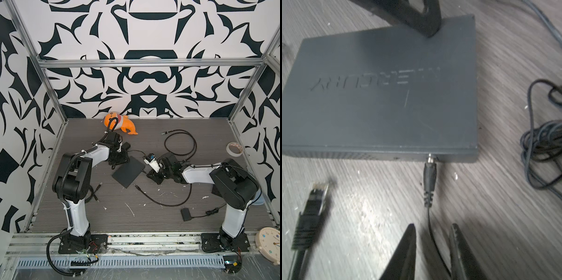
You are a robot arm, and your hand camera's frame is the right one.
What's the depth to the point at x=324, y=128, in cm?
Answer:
12.2cm, roughly.
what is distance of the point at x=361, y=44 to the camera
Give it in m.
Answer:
About 0.144m from the camera.
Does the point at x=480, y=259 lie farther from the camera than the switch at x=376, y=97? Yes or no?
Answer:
No.
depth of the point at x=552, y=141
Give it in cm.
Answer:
About 9.4cm.
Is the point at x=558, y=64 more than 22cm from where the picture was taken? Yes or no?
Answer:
No.
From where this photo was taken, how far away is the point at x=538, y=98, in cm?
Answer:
I'd say 11.0cm.
